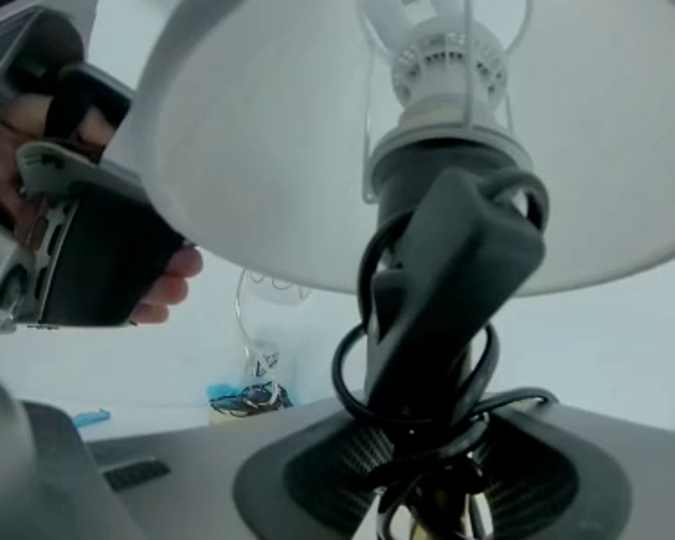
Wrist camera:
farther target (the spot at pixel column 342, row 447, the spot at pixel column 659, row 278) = The spot at pixel column 659, row 278.
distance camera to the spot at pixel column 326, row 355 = 69.0 centimetres.
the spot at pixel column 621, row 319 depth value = 28.2 centimetres.
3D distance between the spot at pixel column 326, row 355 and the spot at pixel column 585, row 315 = 58.5 centimetres.
